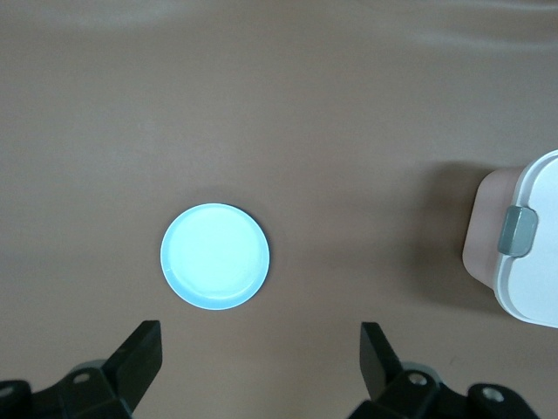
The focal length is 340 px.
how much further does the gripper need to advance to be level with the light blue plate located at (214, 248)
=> 42.6 centimetres.
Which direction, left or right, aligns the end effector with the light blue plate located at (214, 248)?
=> Left.
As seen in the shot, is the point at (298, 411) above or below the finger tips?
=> Below.
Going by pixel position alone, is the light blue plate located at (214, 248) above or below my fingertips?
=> Above.
